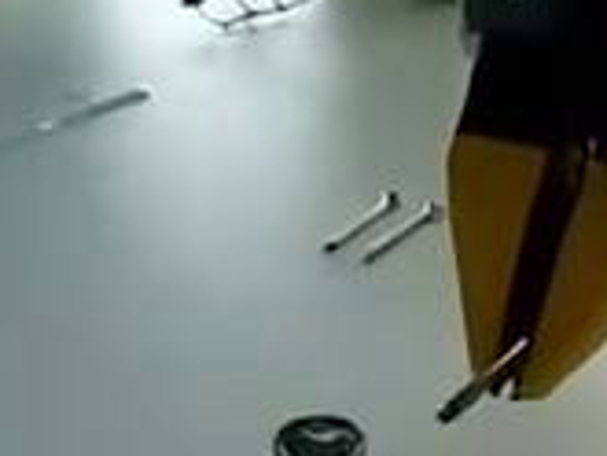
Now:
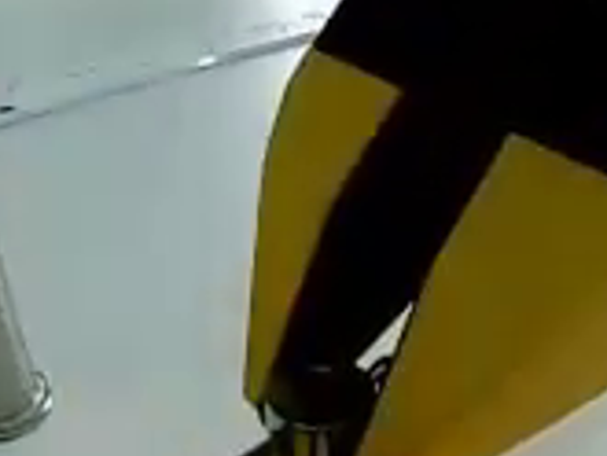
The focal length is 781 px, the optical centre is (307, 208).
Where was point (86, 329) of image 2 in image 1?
out of view
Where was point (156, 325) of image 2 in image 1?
out of view
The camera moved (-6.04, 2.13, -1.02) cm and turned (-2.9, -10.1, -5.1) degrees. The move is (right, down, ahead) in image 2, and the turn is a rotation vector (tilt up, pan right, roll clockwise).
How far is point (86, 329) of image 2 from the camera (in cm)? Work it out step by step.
Match in image 1: out of view, so can't triangulate
Estimated depth ≈ 21.7 cm
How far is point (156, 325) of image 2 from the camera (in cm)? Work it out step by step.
Match in image 1: out of view, so can't triangulate
Estimated depth ≈ 21.9 cm
